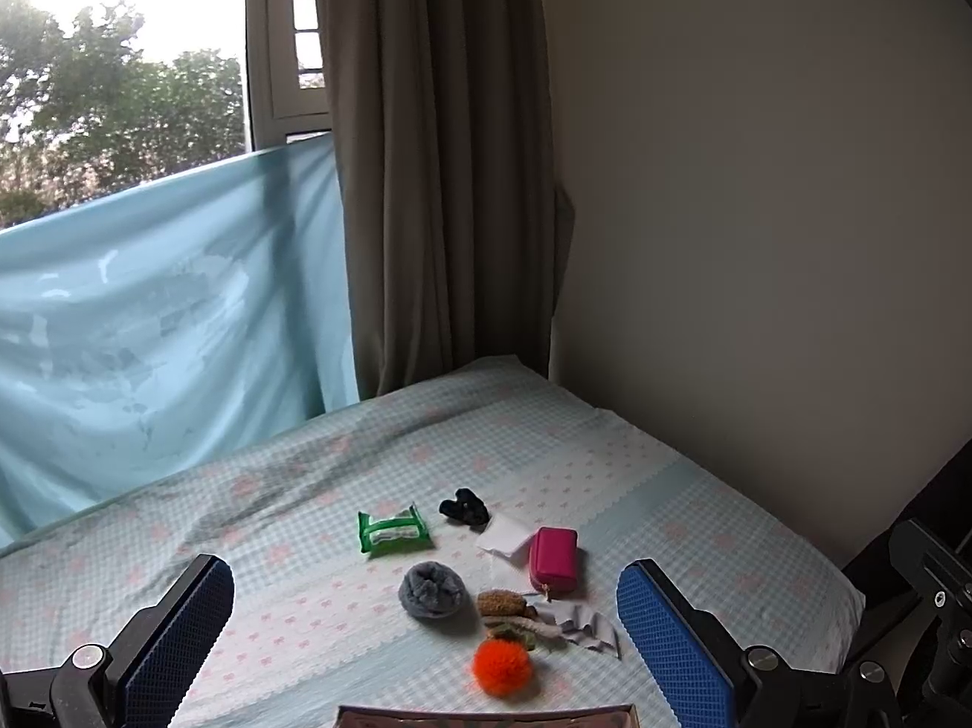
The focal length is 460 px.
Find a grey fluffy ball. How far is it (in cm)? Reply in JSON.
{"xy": [433, 588], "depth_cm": 58.1}
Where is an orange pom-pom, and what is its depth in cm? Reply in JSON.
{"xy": [501, 665], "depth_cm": 49.1}
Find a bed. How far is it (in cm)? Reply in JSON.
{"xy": [54, 608], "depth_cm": 56.7}
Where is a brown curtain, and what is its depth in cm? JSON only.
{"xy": [442, 184], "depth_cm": 94.3}
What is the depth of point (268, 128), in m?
0.834
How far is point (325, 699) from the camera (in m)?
0.501
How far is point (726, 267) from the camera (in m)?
0.728
